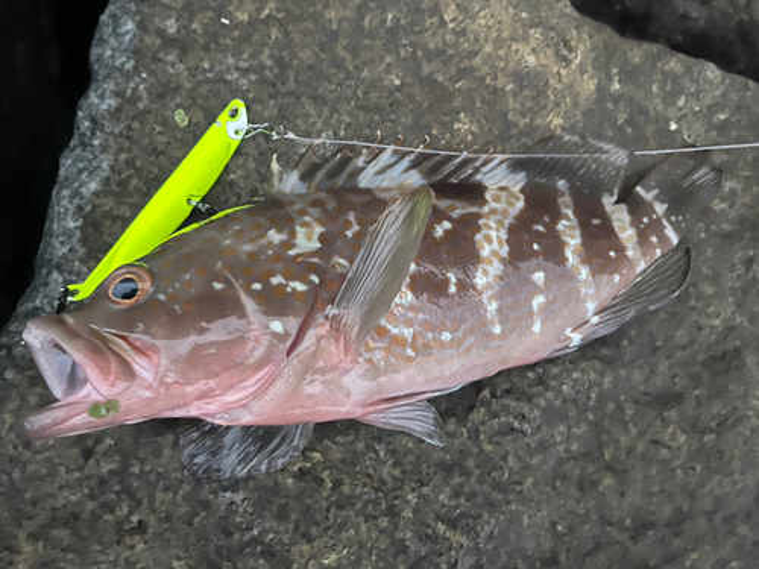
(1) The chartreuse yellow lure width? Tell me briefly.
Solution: Roughly 17 mm.
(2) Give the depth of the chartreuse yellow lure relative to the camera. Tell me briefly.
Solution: About 372 mm from the camera.
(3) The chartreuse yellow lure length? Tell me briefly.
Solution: Maybe 115 mm.
